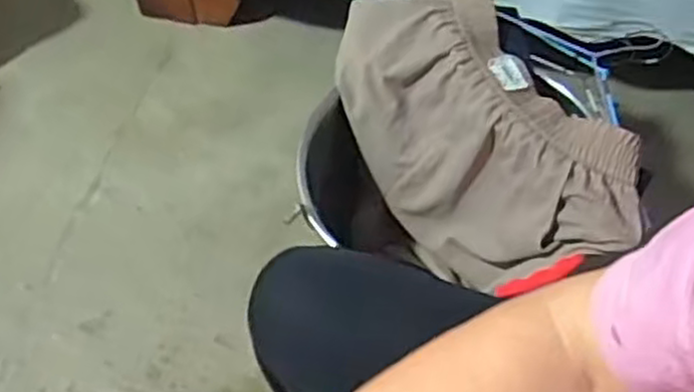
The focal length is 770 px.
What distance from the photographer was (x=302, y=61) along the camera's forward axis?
1352mm

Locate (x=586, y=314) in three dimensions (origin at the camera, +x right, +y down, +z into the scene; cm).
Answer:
(11.0, 5.4, 34.3)

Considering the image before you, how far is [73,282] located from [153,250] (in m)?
0.109

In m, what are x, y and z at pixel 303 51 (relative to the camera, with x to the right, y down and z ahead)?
(-0.072, -0.248, 1.349)

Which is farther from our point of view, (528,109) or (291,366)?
(528,109)

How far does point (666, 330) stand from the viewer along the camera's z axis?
0.294 m

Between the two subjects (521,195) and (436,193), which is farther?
(436,193)

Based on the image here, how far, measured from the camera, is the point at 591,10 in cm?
107.0

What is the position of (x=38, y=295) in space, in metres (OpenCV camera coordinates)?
(-0.399, 0.130, 1.050)

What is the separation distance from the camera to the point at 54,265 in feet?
3.542

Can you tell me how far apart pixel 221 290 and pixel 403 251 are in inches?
10.30

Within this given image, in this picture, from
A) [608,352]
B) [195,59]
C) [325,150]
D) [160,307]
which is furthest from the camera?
[195,59]

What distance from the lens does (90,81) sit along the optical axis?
50.77 inches

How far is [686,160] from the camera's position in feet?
4.105

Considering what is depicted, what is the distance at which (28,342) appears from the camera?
1009mm

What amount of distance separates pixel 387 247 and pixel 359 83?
0.200m

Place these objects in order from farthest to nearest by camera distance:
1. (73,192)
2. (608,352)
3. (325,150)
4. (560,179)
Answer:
1. (73,192)
2. (325,150)
3. (560,179)
4. (608,352)

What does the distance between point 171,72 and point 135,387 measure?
0.556 metres

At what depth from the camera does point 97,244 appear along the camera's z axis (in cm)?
111.4

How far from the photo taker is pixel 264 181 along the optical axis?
1.070 metres

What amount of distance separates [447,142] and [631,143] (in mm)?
202

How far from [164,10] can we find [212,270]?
0.543 meters

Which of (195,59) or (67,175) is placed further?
(195,59)
